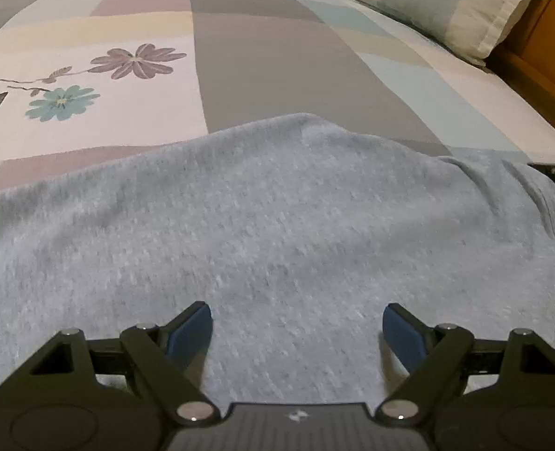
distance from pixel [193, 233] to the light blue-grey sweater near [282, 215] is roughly 6 cm
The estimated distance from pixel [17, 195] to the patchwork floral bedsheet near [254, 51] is 33 cm.
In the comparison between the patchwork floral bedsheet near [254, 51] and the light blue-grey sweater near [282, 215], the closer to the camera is the light blue-grey sweater.
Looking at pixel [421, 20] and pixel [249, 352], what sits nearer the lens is pixel [249, 352].
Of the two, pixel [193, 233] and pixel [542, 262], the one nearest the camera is pixel [193, 233].
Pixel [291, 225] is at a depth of 21 cm.
